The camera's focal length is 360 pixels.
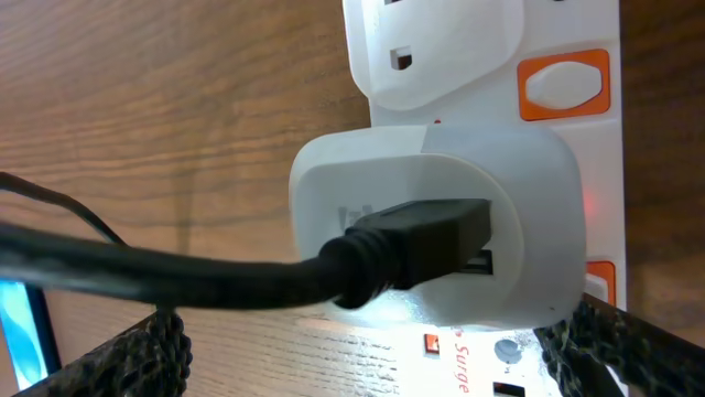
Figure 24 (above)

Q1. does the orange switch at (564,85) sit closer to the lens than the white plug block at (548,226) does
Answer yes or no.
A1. no

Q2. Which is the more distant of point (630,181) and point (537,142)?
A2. point (630,181)

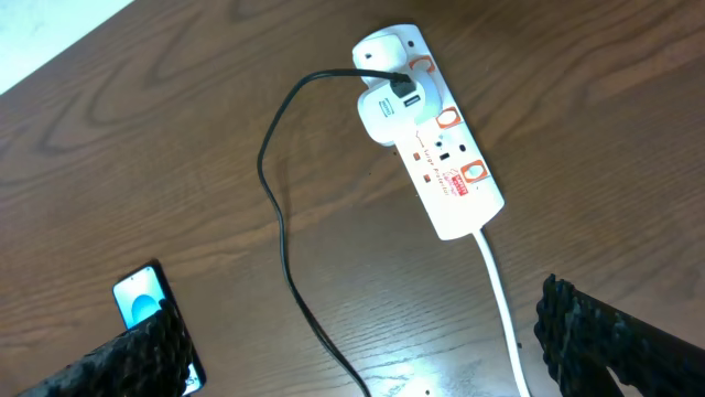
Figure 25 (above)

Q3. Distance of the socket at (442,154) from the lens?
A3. 13 inches

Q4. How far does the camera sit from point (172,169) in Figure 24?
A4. 8 inches

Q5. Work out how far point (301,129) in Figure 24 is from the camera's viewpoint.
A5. 6 inches

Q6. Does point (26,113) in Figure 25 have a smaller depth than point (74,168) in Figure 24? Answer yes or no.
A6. no

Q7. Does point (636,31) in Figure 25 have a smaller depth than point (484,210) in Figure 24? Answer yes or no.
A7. no

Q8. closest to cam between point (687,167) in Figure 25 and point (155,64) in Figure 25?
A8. point (687,167) in Figure 25

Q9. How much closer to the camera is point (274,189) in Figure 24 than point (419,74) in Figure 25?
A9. 5 inches

